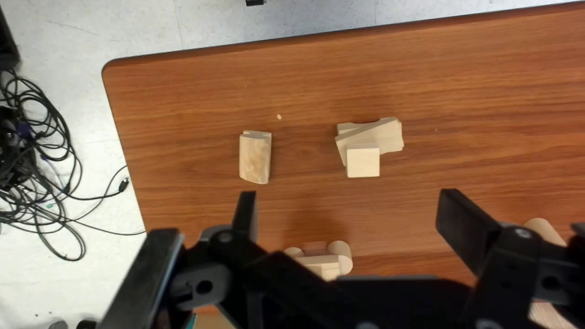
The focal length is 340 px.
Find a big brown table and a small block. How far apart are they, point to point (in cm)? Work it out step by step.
Big brown table: pixel (480, 105), depth ≈ 35.9 cm
Small block: pixel (363, 162), depth ≈ 33.9 cm
Gap in the image plane ≈ 14.3 cm
Depth gap = 35.9 - 33.9 = 2.0 cm
Total distance = √(gap in the image plane² + depth gap²) = √(14.3² + 2.0²) = 14.4 cm
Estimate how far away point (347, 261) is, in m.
0.417
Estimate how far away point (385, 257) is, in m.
0.434
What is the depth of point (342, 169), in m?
0.388
